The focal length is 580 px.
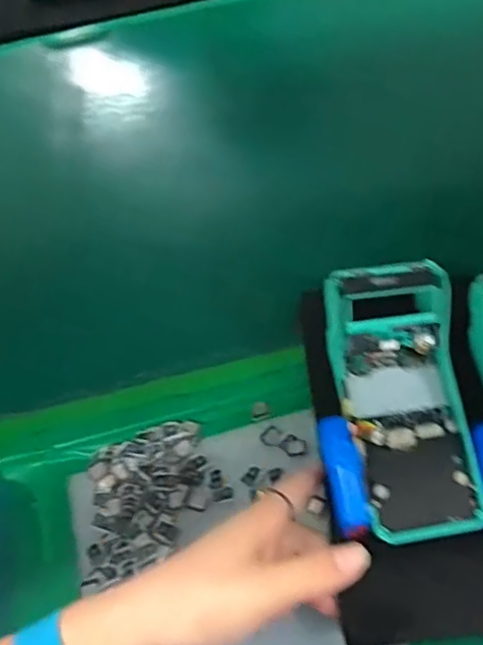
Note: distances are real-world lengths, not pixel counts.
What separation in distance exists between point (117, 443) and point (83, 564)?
0.084m

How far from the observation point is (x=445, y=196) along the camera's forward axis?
0.921 m

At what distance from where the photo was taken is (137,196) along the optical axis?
822mm

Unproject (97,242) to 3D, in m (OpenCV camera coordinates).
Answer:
(-0.184, -0.103, 0.797)

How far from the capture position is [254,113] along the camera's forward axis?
33.94 inches

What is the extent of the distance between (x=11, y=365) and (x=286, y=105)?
20.52 inches

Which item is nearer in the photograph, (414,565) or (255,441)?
(414,565)

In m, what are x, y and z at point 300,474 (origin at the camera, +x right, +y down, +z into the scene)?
(0.037, 0.093, 0.347)

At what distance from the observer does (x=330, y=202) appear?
0.944m

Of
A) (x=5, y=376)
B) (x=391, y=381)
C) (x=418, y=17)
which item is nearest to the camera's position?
(x=391, y=381)

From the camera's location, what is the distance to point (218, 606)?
0.266 m

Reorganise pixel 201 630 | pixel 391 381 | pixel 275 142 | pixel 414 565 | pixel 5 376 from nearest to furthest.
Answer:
1. pixel 201 630
2. pixel 414 565
3. pixel 391 381
4. pixel 5 376
5. pixel 275 142

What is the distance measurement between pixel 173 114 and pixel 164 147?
0.044 metres

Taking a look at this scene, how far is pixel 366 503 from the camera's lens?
340 millimetres

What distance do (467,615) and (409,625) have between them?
40 millimetres

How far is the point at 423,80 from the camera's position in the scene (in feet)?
2.793

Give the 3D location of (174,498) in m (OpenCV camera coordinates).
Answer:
(-0.046, 0.124, 0.408)

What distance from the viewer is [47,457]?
0.439 metres

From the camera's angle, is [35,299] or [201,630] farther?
[35,299]

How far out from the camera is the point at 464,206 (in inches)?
35.97

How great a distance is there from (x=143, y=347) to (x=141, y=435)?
1.469 ft

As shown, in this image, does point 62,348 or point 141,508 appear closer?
point 141,508
